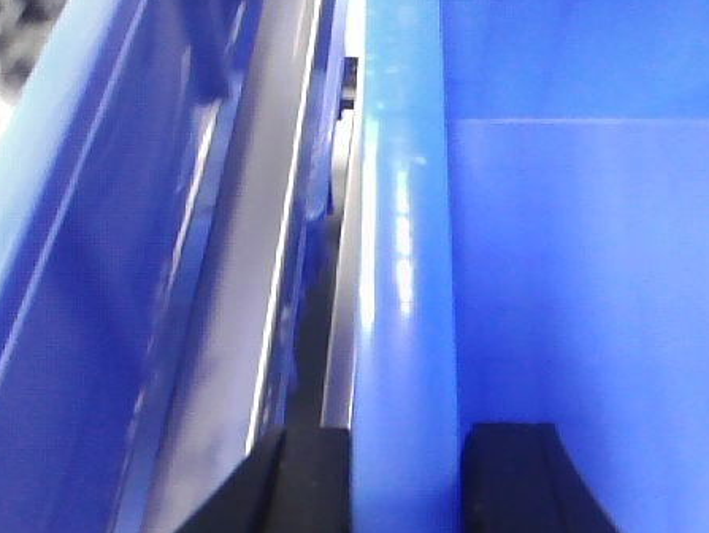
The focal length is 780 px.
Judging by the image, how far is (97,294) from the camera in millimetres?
267

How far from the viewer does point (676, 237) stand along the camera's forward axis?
30.3cm

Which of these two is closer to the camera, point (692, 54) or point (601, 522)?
point (601, 522)

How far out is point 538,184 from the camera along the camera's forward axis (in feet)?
1.046

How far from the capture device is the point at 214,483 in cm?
29.9

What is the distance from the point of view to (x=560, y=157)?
32.4cm

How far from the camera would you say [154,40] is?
0.293m

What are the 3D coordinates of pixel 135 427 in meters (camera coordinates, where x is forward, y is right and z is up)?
(0.338, -0.092, -0.068)

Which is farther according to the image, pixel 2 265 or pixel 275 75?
pixel 275 75

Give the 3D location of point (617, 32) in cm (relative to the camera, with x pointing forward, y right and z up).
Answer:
(28.3, 9.7, 8.6)

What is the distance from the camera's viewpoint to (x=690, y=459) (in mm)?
264

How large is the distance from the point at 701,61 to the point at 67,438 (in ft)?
0.872

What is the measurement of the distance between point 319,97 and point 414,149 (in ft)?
0.962

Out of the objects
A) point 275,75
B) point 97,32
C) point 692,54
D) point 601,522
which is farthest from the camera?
point 275,75

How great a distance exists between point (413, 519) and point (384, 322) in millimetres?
33

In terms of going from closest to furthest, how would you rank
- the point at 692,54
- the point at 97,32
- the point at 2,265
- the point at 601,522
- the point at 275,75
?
1. the point at 601,522
2. the point at 2,265
3. the point at 97,32
4. the point at 692,54
5. the point at 275,75

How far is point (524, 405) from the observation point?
27.3cm

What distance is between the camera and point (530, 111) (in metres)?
0.331

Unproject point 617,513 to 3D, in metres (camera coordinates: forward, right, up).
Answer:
(0.258, 0.087, -0.082)

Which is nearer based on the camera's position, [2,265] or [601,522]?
[601,522]

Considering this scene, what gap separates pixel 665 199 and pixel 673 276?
3.5 cm

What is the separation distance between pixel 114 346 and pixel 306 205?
0.116 m

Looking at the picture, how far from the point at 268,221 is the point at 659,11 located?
191 millimetres
